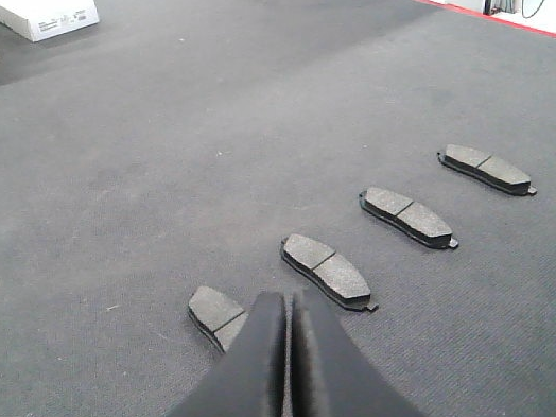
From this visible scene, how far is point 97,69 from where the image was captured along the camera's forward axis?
872 mm

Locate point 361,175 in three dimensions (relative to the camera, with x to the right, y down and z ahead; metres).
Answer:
(0.094, -0.037, 0.586)

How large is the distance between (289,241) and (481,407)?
21.1 centimetres

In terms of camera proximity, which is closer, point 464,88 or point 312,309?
point 312,309

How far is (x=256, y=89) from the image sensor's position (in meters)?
0.78

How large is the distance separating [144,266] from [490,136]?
431mm

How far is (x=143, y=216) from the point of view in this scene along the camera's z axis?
0.56 m

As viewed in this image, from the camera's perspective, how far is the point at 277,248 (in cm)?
50.3

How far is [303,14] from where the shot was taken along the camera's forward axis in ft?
3.37

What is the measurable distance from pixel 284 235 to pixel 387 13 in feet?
2.15

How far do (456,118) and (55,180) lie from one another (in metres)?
0.50

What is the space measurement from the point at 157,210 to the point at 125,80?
1.179 ft

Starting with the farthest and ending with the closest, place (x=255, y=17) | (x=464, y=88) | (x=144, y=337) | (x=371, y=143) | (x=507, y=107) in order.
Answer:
(x=255, y=17) > (x=464, y=88) > (x=507, y=107) > (x=371, y=143) > (x=144, y=337)

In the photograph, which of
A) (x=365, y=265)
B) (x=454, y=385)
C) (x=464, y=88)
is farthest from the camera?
(x=464, y=88)

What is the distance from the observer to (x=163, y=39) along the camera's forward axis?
961mm

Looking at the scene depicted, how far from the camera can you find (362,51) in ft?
2.83

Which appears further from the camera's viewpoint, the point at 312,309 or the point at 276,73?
the point at 276,73

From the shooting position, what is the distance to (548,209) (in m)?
0.52

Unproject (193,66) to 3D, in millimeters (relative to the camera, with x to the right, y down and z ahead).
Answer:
(-138, -234, 858)

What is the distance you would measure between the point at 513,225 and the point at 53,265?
0.44m

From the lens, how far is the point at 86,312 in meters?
0.46

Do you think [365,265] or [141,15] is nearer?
[365,265]

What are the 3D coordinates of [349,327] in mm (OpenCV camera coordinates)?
(58, 97, 427)
